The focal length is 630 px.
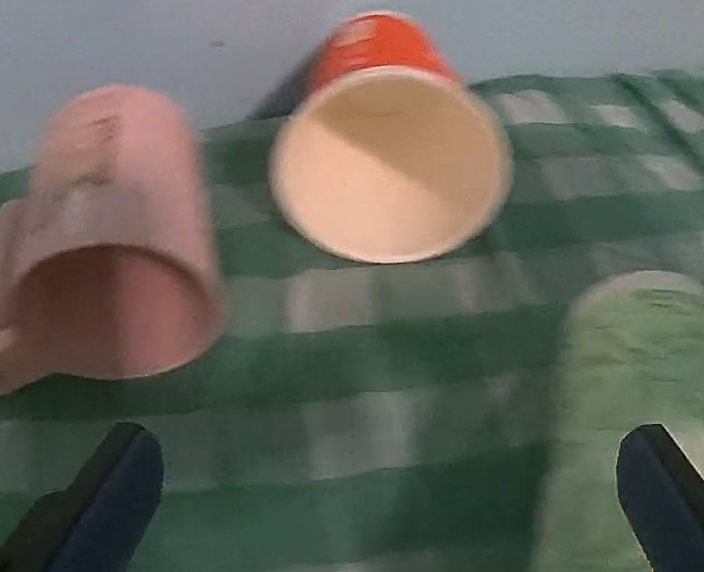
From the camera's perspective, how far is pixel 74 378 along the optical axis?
0.738 feet

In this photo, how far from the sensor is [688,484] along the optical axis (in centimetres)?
8.6

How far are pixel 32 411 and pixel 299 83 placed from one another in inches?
8.20

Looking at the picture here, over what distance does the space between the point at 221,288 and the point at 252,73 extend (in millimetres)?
120

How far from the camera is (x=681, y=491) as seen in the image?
0.09 meters

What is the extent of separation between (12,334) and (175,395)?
64 millimetres

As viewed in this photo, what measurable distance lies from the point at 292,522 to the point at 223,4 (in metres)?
0.22

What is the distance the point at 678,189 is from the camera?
0.31m

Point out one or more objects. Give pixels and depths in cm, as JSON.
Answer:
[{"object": "cup", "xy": [592, 520], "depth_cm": 14.2}]

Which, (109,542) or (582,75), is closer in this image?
(109,542)

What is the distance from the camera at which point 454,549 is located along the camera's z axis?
193 mm

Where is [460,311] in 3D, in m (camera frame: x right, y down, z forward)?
(0.044, 0.010, 0.253)

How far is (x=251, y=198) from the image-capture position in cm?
28.7

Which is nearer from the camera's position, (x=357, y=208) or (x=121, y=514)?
(x=121, y=514)

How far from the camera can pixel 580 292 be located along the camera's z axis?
261mm

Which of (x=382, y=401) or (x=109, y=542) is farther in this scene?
(x=382, y=401)

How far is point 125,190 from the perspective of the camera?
0.19 meters

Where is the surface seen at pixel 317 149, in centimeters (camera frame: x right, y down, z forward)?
(-1.4, -5.6, 25.3)
